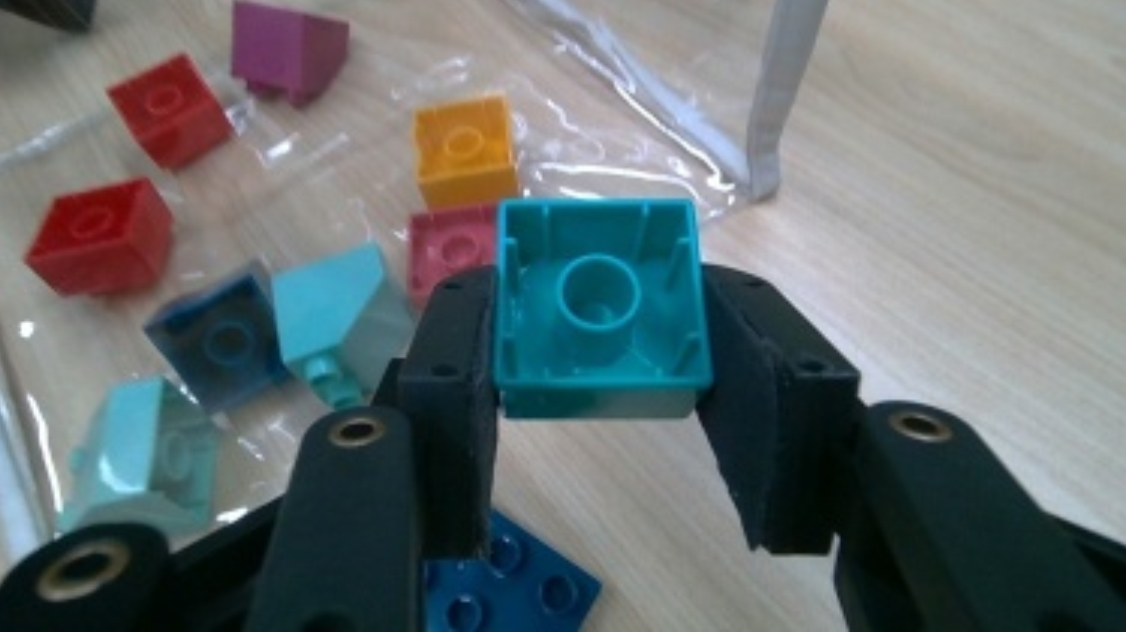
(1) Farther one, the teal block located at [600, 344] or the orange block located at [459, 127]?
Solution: the orange block
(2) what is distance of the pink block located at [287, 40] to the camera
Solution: 245 millimeters
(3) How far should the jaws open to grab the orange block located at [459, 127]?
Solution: 30 millimeters
